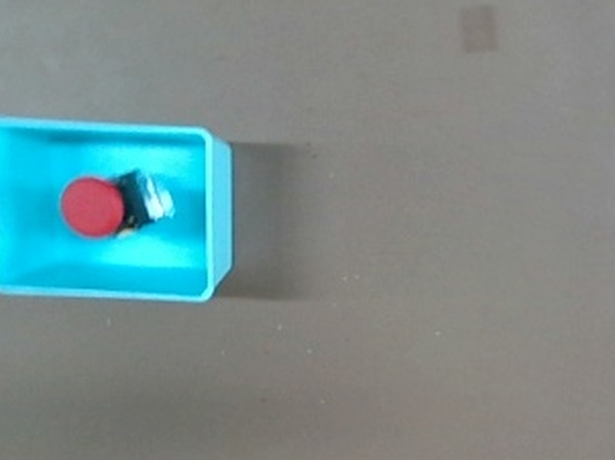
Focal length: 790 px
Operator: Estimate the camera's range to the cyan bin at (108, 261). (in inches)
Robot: I'd estimate 23.6 inches.
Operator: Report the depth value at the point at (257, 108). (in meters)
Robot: The depth is 0.573 meters.
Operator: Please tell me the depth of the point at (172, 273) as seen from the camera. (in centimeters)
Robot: I'd say 57.6 centimeters.
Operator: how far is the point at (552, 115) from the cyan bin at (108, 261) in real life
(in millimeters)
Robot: Straight line: 333 millimeters.
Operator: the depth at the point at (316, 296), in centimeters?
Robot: Estimated at 57.8 centimeters.
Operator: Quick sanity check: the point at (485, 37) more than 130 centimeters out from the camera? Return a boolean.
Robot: False
